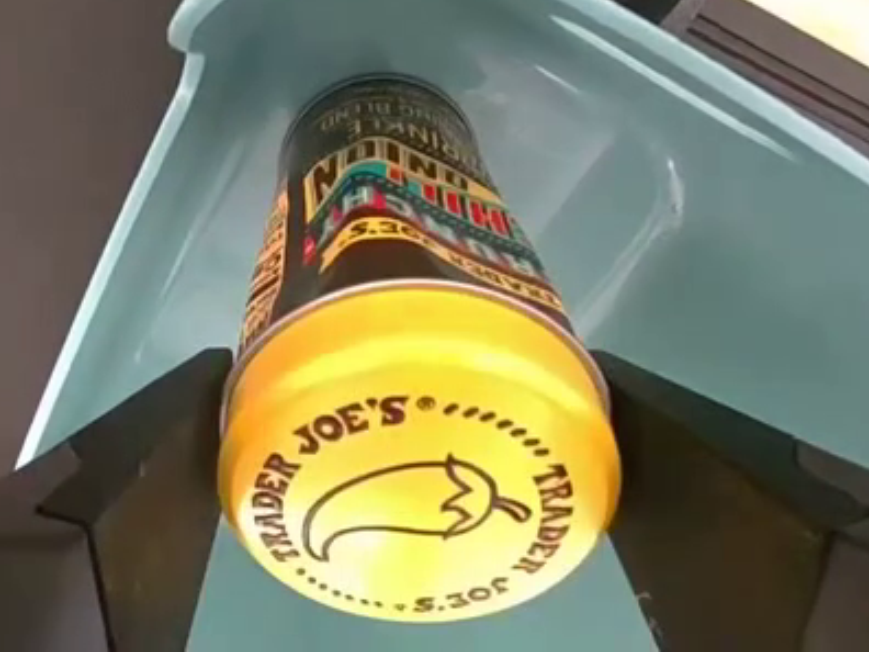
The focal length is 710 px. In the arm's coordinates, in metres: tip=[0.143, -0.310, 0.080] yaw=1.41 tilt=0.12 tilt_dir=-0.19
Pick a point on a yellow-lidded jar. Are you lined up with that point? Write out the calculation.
Yellow-lidded jar: at (413, 437)
Going straight down, the gripper lands at: (404, 379)
Gap right in the picture: about -0.003 m
Gap up in the picture: about 0.016 m (measured in the arm's xy plane; from this camera angle, the point appears below the landing spot)
Picture right, in the arm's axes = (cos(yaw), sin(yaw)) = (cos(1.41), sin(1.41)) = (0.160, 0.987)
Picture up, in the arm's axes = (-sin(yaw), cos(yaw)) = (-0.987, 0.160)
Move = gap right * picture right + gap up * picture up = -0.003 * (0.160, 0.987) + 0.016 * (-0.987, 0.160) = (-0.016, 0.000) m
New position = tip + move = (0.143, -0.310) + (-0.016, 0.000) = (0.127, -0.310) m
Distance to move = sqrt((-0.016)^2 + 0.000^2) = 0.016 m
Lined up (within 0.02 m)? 0.016 < 0.02, so yes
